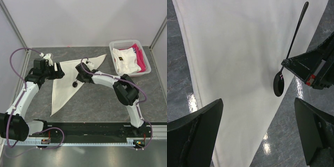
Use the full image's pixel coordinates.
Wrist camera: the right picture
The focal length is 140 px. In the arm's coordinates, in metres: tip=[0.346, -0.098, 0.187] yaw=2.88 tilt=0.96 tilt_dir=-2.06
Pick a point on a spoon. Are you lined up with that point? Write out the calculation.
Spoon: at (279, 84)
Where the gripper would land, going straight down: (235, 96)
Gap right in the picture ≈ 0.094 m
Gap up in the picture ≈ 0.025 m
Picture right, in the arm's axes = (cos(yaw), sin(yaw)) = (cos(2.88), sin(2.88)) = (-0.966, 0.259)
Picture up, in the arm's axes = (-sin(yaw), cos(yaw)) = (-0.259, -0.966)
Move = gap right * picture right + gap up * picture up = 0.094 * (-0.966, 0.259) + 0.025 * (-0.259, -0.966) = (-0.097, 0.000) m
Target = tip + move = (0.346, -0.098) + (-0.097, 0.000) = (0.249, -0.098) m
Distance to move = sqrt((-0.097)^2 + 0.000^2) = 0.097 m
Lined up (within 0.02 m)? 0.097 >= 0.02, so no
